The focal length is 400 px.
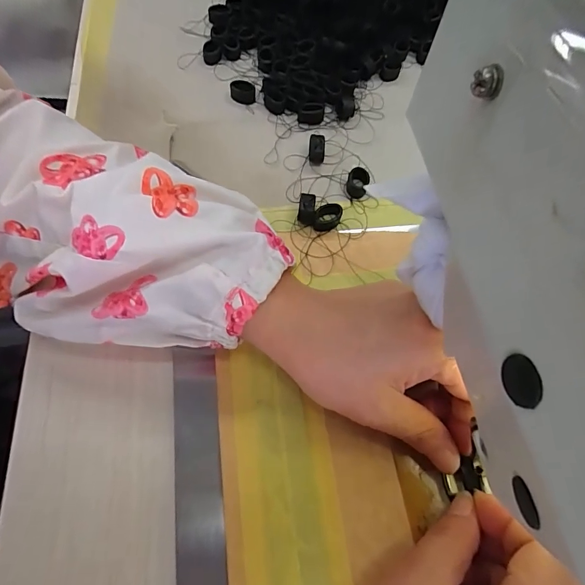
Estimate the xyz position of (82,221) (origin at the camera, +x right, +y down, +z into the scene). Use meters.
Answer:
(-0.089, -0.030, 0.169)

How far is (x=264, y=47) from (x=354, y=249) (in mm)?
198

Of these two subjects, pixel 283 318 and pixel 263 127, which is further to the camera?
pixel 263 127

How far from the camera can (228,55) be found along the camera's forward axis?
1.097ft

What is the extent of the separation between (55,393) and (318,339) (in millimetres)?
142

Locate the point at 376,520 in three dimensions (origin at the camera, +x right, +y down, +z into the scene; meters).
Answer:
(0.039, 0.107, 0.187)

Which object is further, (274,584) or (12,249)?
(12,249)

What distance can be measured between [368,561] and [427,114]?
7.30 inches

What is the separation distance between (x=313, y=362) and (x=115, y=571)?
0.13m

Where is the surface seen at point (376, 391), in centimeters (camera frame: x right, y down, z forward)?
(3.7, 4.3, 17.6)

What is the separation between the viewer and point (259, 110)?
31.2cm

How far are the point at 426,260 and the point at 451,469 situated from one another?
0.10 metres

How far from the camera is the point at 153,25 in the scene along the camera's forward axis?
350 millimetres

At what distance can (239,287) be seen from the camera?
17.7cm

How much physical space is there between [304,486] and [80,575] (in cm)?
10.4

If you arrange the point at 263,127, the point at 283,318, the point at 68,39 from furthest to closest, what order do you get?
the point at 68,39 → the point at 263,127 → the point at 283,318

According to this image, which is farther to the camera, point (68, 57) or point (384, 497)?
point (68, 57)

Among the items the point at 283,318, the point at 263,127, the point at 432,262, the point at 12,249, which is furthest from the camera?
the point at 263,127

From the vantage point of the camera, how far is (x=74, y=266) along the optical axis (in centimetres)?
16.8

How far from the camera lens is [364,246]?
0.857 feet

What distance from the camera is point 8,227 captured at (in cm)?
19.3

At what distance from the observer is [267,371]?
215mm

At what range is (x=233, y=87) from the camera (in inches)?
12.27
